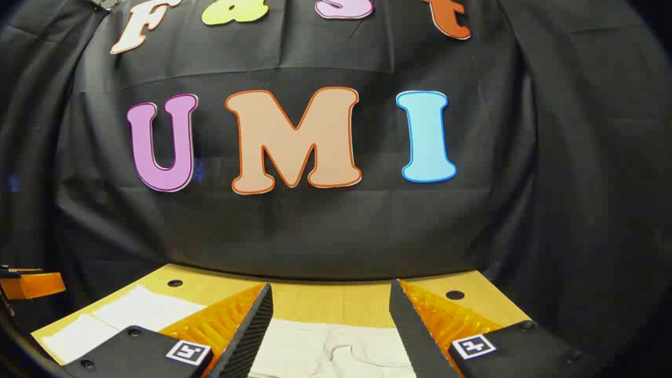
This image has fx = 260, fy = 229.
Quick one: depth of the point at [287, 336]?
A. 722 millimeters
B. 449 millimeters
B
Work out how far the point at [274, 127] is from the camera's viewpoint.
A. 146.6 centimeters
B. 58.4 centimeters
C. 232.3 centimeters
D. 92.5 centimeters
B
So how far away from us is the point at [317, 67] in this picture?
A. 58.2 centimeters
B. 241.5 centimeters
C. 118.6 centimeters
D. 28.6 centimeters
A
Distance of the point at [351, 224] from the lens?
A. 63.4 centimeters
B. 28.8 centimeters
A
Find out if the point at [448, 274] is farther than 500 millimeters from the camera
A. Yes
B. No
A
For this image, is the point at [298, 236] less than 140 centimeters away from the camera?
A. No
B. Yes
B
